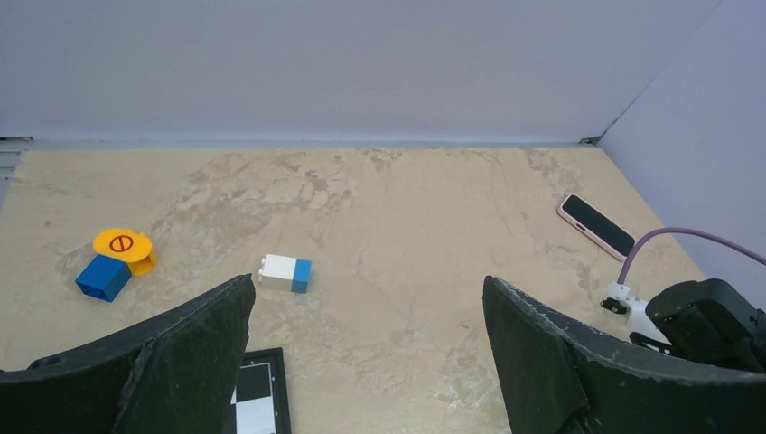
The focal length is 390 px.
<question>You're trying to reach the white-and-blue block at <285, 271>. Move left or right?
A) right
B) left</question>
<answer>B) left</answer>
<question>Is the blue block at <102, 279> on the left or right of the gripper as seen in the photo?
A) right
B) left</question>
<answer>B) left</answer>
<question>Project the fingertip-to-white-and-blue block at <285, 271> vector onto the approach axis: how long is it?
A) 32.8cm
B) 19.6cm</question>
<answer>B) 19.6cm</answer>
